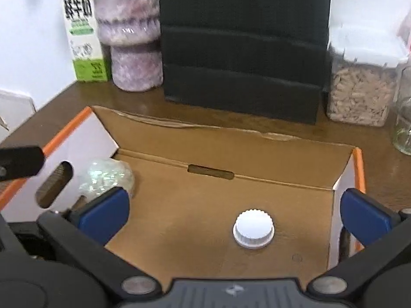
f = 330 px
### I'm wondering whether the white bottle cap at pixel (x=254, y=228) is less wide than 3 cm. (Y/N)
N

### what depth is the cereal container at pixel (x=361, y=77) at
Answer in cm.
43.5

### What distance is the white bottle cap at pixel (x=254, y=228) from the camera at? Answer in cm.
30.6

